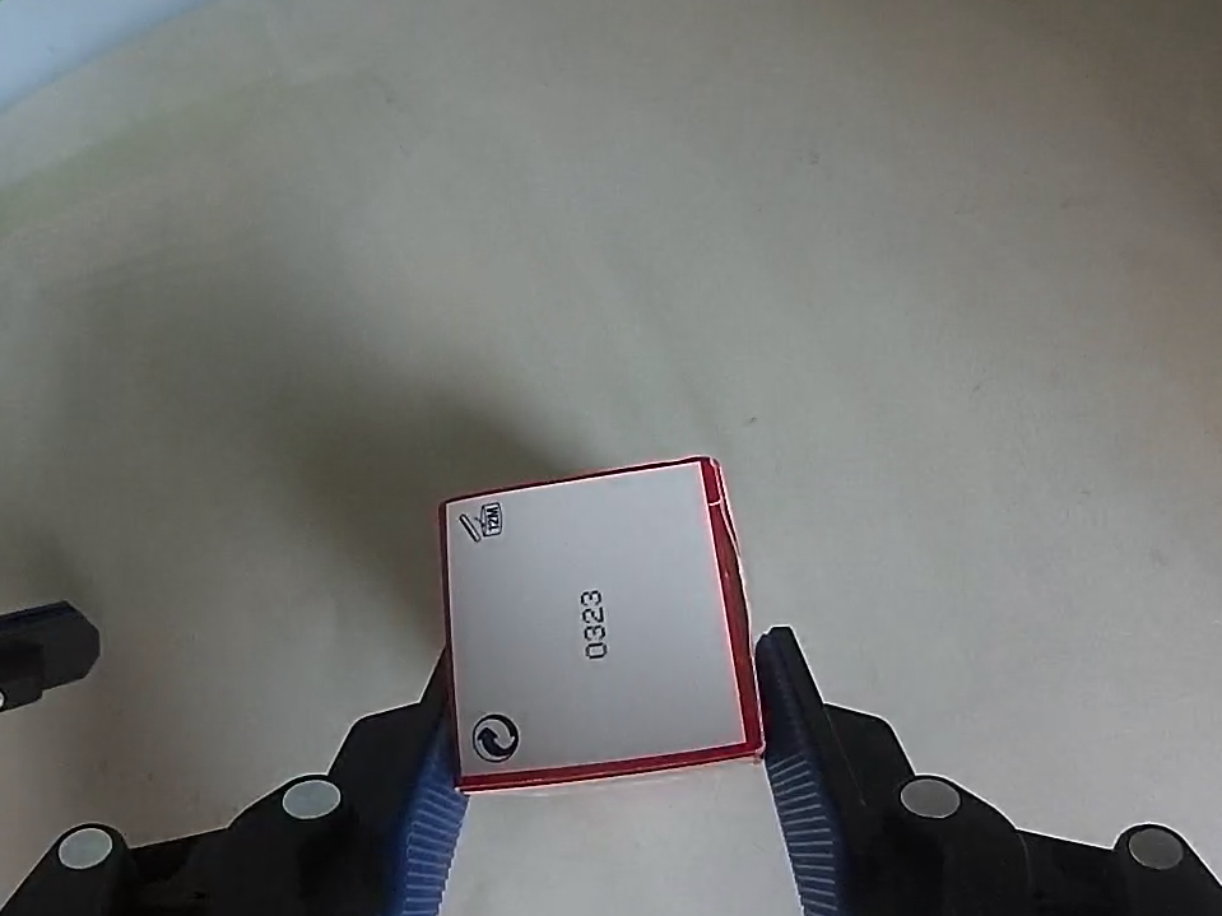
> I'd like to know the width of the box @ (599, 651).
Probably around 38 mm.
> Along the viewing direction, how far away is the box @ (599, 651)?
Roughly 96 mm.
